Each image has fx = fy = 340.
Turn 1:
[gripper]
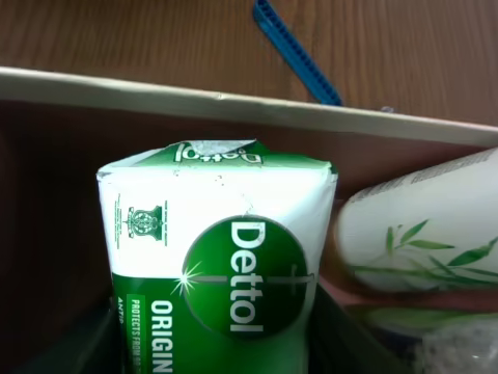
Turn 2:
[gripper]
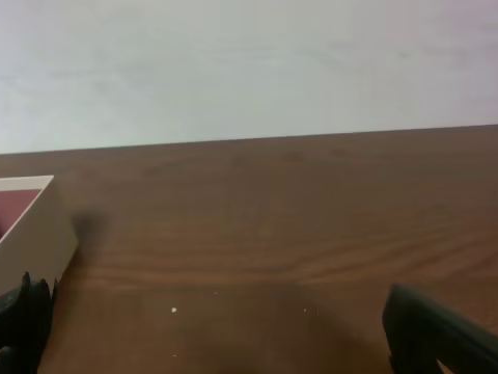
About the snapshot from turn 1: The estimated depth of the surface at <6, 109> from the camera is 78 mm.
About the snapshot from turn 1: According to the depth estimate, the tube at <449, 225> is 105 mm from the camera.
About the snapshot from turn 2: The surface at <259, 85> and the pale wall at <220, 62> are 76 mm apart.
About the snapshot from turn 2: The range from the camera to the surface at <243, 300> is 304 mm.
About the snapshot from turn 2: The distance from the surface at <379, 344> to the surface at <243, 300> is 113 mm.
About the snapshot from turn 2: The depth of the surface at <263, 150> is 575 mm.
